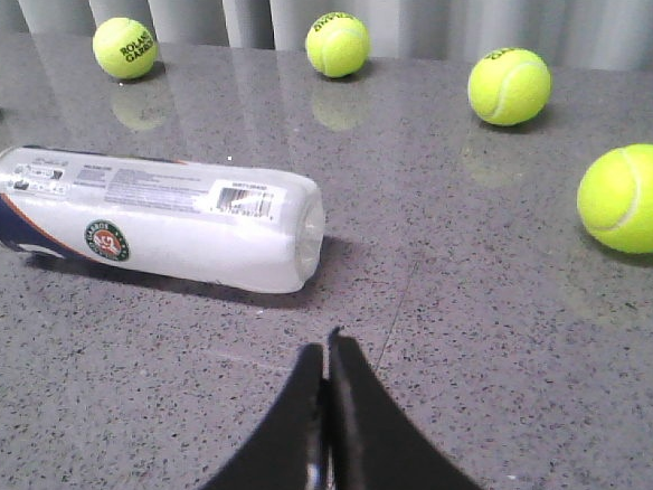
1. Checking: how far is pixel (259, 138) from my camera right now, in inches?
roughly 19.8 inches
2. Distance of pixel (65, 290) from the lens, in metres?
roughly 0.357 metres
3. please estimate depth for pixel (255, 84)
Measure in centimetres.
roughly 60.3 centimetres
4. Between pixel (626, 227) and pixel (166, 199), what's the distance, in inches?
roughly 10.5 inches
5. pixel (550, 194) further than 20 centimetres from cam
yes
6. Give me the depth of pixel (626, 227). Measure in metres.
roughly 0.323 metres
